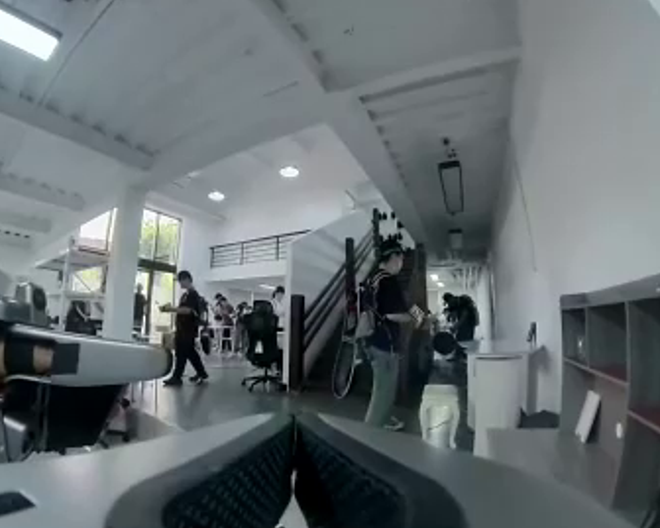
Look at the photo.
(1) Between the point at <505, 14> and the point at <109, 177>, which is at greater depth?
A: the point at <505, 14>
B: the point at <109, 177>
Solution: B
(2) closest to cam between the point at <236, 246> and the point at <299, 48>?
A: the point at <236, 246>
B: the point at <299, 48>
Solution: B
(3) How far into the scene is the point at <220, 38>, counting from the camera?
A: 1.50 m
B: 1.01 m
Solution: A
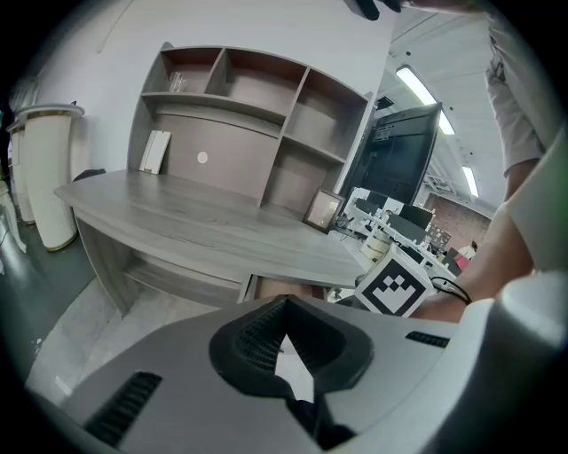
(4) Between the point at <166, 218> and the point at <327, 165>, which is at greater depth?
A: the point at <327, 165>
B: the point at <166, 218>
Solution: A
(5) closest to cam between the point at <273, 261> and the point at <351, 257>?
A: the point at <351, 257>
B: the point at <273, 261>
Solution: B
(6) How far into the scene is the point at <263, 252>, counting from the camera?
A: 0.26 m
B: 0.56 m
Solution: A
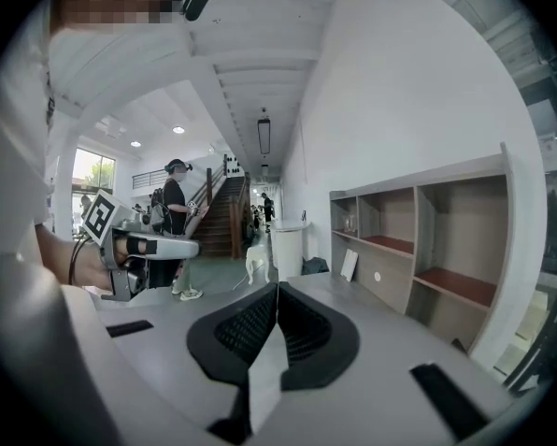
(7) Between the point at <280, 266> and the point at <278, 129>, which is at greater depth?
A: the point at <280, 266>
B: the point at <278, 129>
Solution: B
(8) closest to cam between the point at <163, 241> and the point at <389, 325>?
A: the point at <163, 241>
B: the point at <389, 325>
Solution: A
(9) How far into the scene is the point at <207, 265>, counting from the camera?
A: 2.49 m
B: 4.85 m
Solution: A
